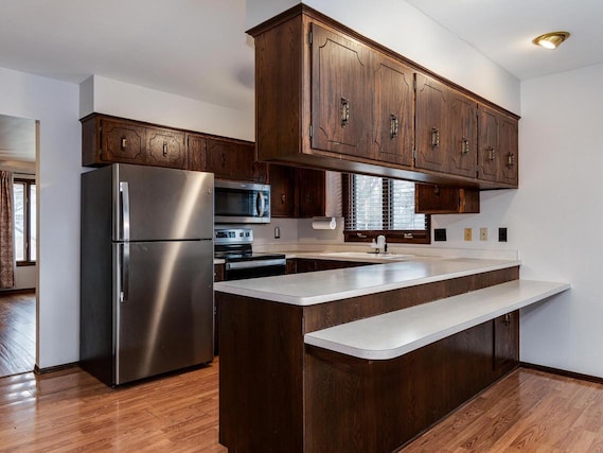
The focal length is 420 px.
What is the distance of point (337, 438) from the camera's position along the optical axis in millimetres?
1893

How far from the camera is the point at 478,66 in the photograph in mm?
2968

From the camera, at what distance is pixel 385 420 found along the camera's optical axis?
216 centimetres

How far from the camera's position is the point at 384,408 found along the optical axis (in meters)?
2.16

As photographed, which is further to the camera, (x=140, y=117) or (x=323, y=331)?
(x=140, y=117)

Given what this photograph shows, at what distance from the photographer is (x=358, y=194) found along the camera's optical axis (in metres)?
4.79

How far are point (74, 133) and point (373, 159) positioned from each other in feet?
9.14

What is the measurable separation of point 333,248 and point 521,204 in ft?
6.72

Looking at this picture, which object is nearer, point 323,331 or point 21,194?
point 323,331

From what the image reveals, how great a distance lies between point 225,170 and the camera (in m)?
4.26

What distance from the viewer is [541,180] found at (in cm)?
350

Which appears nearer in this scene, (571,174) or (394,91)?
(394,91)

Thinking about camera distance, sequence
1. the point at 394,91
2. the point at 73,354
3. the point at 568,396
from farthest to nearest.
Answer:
the point at 73,354 > the point at 568,396 > the point at 394,91

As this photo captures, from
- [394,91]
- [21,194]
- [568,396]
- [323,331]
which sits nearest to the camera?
[323,331]

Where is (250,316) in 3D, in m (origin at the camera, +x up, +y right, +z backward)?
(-0.42, -0.24, -1.97)

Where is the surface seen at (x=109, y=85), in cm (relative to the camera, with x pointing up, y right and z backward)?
(118, -160, -356)

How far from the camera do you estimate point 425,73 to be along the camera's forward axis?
8.08ft

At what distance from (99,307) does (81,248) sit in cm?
62

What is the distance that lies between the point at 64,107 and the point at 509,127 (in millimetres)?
3732

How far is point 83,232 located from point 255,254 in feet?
5.38

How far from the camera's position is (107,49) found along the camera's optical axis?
3.00 metres

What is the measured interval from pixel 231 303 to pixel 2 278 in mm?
7138

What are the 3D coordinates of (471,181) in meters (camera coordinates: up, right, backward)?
(0.33, 1.24, -3.10)
